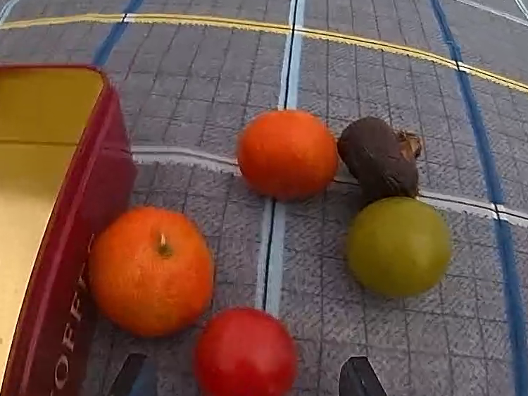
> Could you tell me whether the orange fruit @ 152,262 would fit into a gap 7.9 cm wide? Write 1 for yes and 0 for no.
1
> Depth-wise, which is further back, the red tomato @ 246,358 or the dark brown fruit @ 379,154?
dark brown fruit
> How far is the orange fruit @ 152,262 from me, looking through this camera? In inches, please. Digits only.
4.8
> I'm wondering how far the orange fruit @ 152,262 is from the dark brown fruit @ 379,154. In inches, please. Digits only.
3.4
